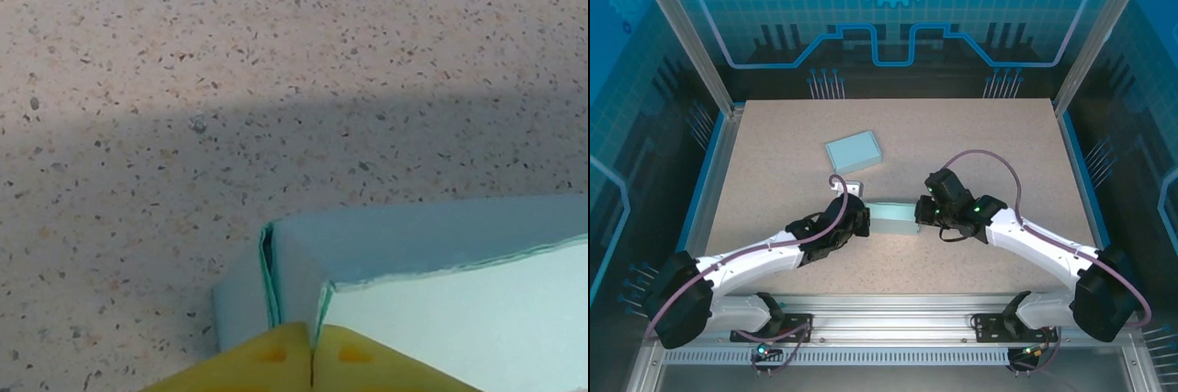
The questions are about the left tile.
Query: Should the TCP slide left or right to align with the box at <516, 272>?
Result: right
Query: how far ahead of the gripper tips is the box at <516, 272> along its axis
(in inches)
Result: 0.8
